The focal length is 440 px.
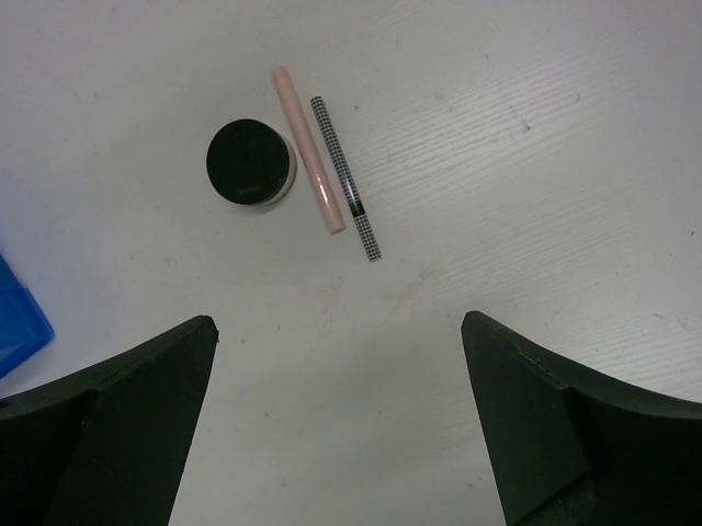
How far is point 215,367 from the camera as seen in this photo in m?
0.359

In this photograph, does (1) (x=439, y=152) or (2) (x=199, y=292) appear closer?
(1) (x=439, y=152)

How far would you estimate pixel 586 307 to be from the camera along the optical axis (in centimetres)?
30.5

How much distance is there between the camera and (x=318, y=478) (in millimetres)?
351

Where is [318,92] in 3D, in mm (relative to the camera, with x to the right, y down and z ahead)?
(-26, -131, 327)

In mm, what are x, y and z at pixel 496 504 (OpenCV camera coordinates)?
(109, 182, 327)

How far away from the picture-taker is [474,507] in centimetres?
33.1

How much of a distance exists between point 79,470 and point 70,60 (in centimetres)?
40.3

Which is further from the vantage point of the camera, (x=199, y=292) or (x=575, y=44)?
(x=199, y=292)

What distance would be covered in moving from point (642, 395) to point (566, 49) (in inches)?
11.55

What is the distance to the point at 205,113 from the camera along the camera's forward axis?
0.344 meters

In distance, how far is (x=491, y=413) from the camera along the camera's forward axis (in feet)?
0.392

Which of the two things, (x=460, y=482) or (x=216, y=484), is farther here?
(x=216, y=484)

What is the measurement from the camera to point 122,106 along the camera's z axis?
1.171 ft

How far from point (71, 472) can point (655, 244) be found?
0.342 meters

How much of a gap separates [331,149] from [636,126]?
211 mm

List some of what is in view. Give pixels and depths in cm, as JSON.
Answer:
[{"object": "black jar", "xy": [249, 163], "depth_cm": 31.4}]

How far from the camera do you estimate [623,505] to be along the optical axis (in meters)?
0.065
